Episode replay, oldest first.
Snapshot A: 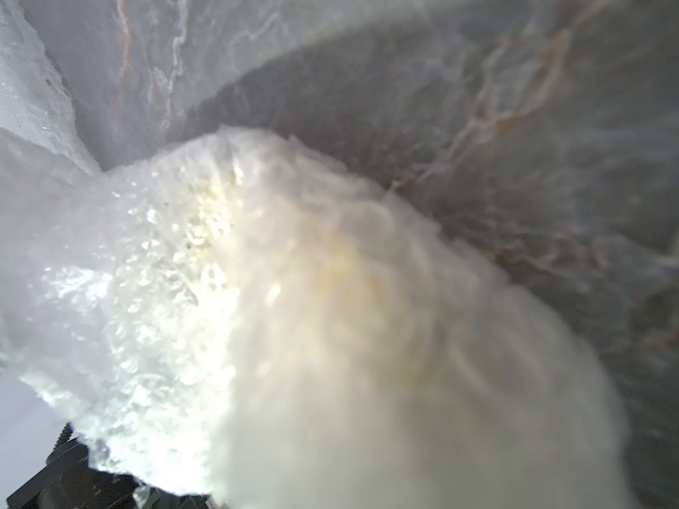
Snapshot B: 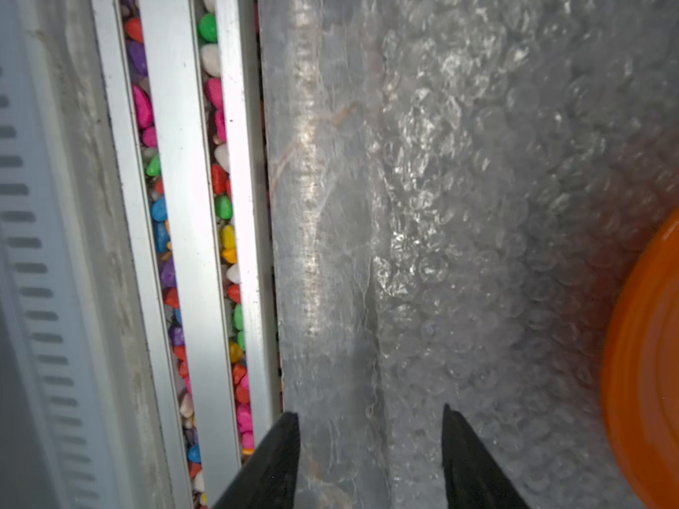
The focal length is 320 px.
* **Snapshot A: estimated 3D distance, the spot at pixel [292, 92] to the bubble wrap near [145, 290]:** 5.8cm
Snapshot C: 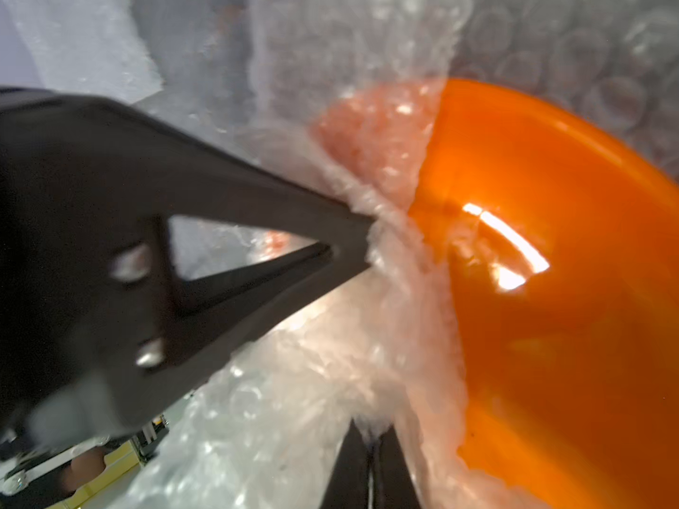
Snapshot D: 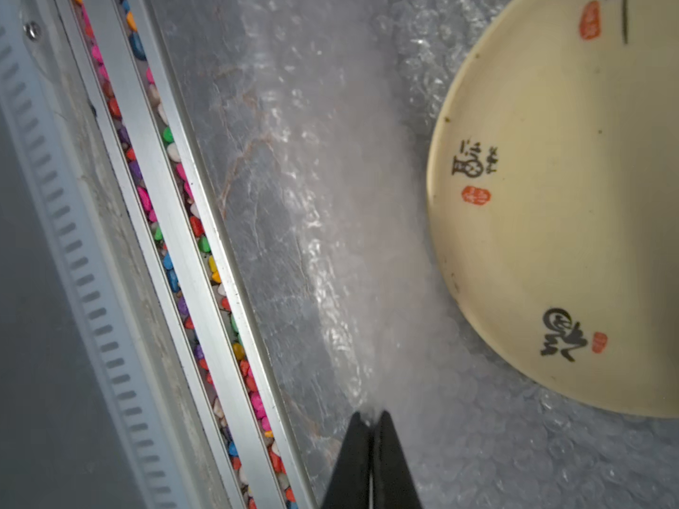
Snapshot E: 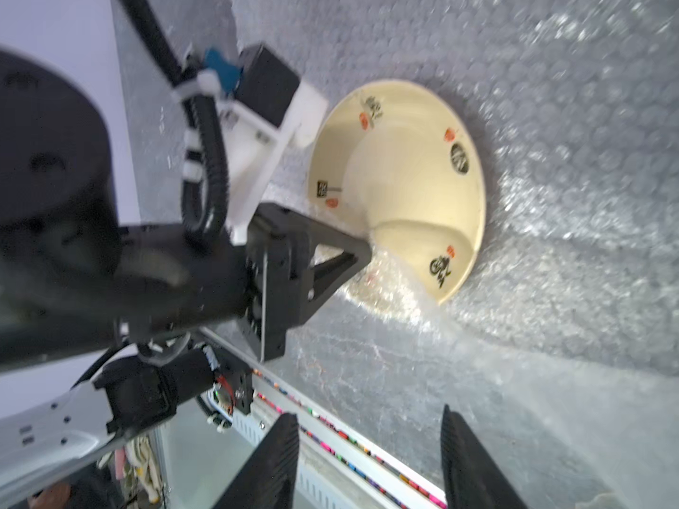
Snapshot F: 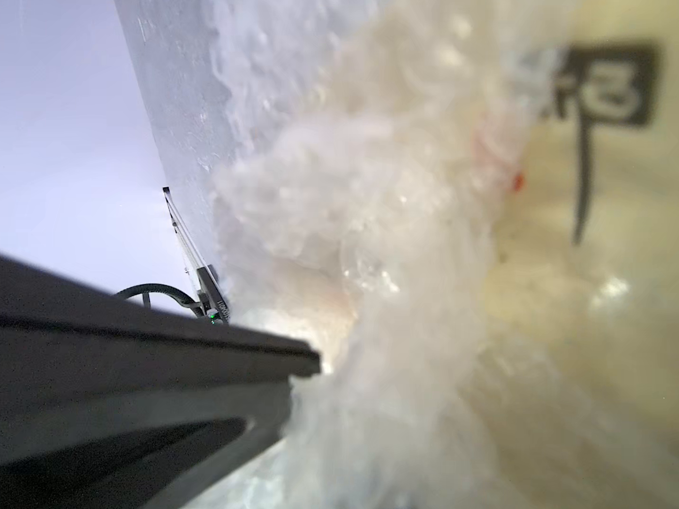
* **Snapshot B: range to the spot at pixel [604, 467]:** 11.8cm
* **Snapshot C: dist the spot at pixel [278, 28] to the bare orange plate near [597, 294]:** 12.3cm
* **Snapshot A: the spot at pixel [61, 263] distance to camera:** 9.4cm
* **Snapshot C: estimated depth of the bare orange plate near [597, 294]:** 6.9cm
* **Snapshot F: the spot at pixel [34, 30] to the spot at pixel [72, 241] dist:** 25.9cm
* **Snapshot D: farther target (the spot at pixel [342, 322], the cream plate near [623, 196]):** the spot at pixel [342, 322]
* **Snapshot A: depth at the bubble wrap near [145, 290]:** 8.4cm
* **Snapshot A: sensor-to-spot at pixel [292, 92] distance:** 7.1cm
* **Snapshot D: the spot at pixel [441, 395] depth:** 14.9cm
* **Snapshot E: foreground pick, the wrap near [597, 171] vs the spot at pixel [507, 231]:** the wrap near [597, 171]
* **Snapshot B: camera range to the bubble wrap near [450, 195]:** 10.8cm
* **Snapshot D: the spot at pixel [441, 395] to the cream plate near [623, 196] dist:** 10.8cm
